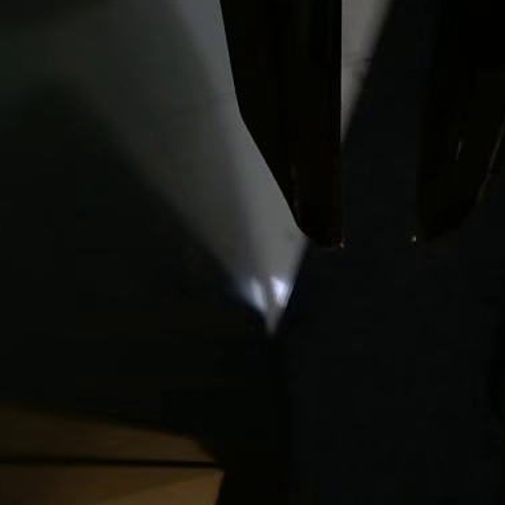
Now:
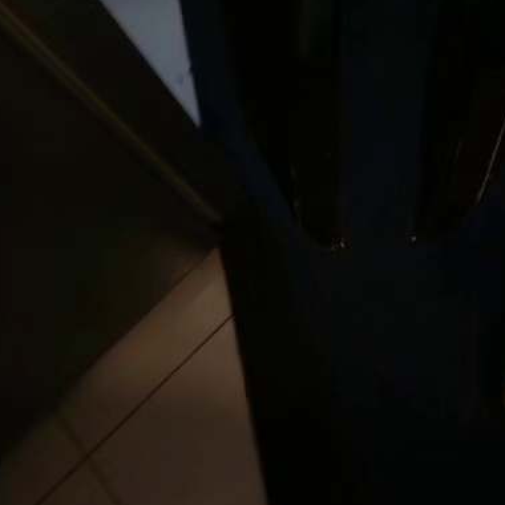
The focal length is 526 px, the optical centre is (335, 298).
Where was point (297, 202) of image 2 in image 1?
on the gripper
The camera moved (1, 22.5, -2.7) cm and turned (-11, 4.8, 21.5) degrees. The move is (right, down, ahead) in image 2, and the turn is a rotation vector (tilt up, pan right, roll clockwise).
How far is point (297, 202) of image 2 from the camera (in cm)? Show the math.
In image 1: it moves with the camera, so can't triangulate
Estimated depth ~ 8.8 cm
